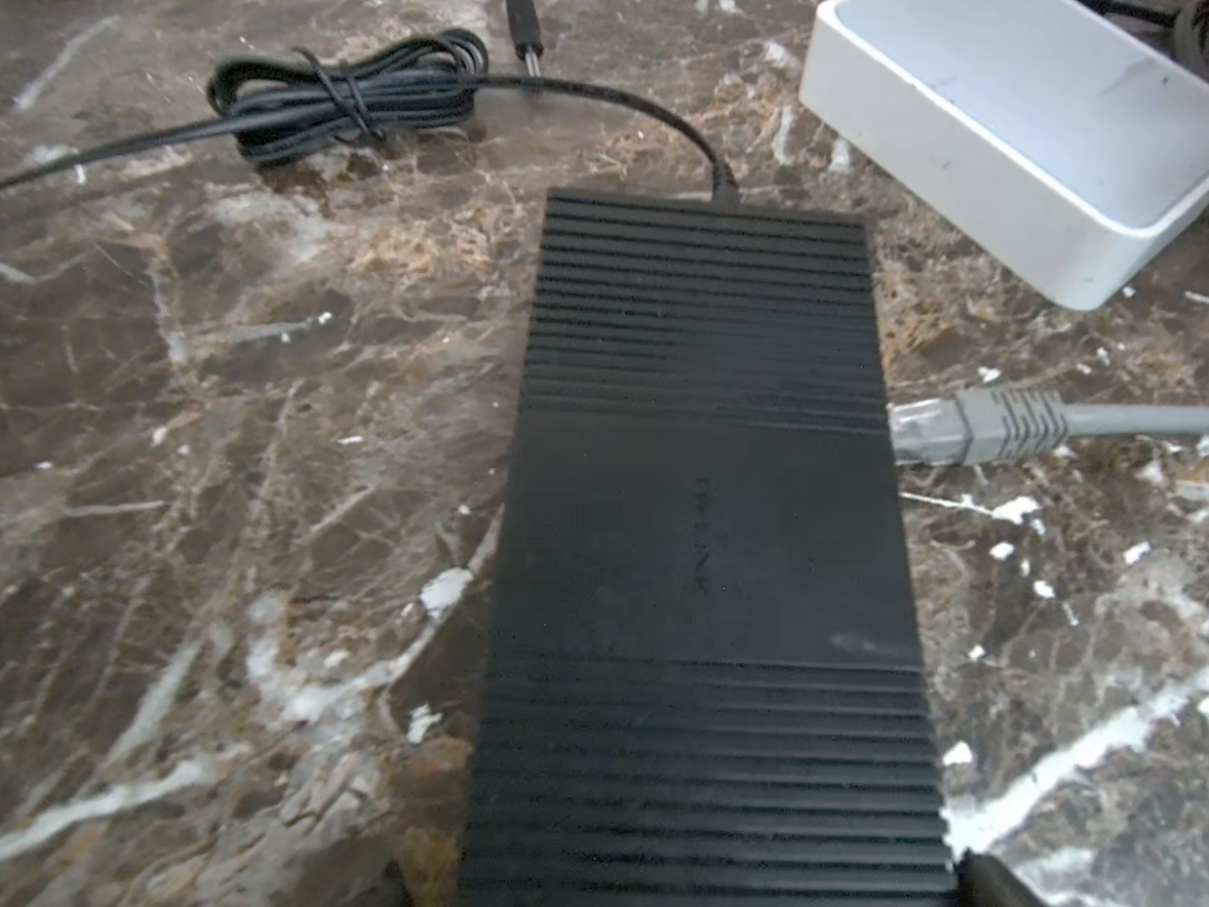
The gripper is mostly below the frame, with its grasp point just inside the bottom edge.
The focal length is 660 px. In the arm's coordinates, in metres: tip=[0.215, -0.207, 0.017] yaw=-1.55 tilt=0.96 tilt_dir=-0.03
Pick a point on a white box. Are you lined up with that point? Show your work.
White box: pixel (1046, 129)
Going straight down, the gripper lands at: (670, 903)
Offset right in the picture: about 0.091 m
Offset up in the picture: about 0.154 m
Picture right, in the arm's axes = (cos(yaw), sin(yaw)) = (cos(-1.55), sin(-1.55)) = (0.021, -1.000)
Picture up, in the arm's axes = (-sin(yaw), cos(yaw)) = (1.000, 0.021)
Move = offset right * picture right + offset up * picture up = 0.091 * (0.021, -1.000) + 0.154 * (1.000, 0.021) = (0.156, -0.088) m
New position = tip + move = (0.215, -0.207) + (0.156, -0.088) = (0.371, -0.295) m
Distance to move = sqrt(0.156^2 + (-0.088)^2) = 0.179 m
Lined up (within 0.02 m)? 0.179 >= 0.02, so no
